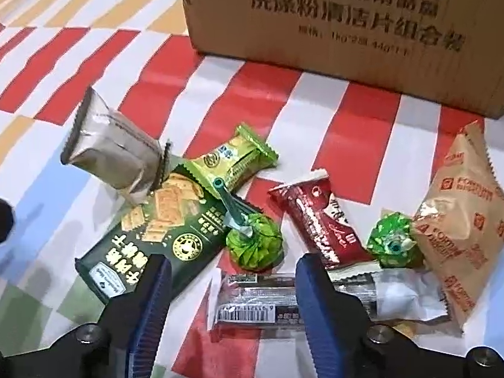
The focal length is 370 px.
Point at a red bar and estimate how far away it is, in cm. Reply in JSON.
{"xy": [319, 219], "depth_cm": 16.4}
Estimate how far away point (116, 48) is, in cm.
29.2
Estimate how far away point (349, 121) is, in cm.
21.9
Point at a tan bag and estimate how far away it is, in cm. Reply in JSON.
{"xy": [463, 225], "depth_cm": 12.8}
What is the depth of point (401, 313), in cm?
13.8
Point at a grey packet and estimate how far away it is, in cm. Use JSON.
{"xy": [114, 152], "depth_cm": 17.9}
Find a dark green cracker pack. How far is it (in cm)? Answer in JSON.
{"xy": [156, 237], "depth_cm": 17.4}
